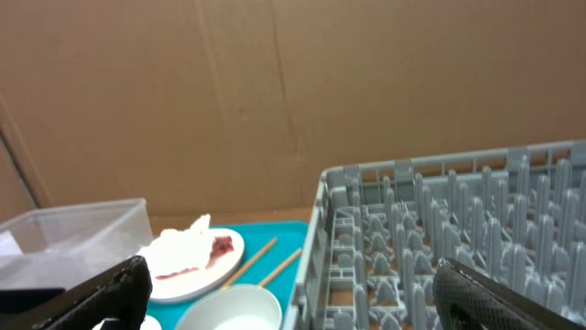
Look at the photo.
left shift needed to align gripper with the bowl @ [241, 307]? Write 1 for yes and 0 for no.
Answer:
1
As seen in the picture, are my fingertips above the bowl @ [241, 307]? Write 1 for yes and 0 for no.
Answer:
1
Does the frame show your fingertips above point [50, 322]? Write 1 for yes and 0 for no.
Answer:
1
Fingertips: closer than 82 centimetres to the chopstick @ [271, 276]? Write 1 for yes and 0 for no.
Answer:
1
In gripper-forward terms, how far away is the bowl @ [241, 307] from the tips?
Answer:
19.4 centimetres
